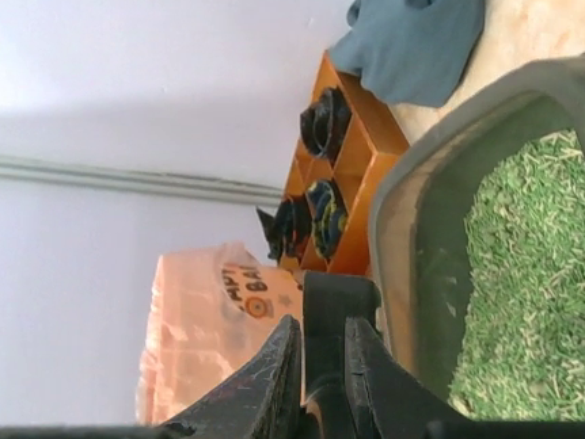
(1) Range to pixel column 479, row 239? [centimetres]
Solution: 41.0
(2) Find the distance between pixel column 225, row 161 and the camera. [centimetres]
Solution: 101.8
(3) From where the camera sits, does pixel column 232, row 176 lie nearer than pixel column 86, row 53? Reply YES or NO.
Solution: NO
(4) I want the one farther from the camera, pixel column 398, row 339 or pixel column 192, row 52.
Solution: pixel column 192, row 52
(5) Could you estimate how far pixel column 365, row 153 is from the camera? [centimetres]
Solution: 65.1
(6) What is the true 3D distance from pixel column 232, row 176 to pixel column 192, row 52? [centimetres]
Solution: 34.5
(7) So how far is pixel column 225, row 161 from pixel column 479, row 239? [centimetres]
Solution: 67.7
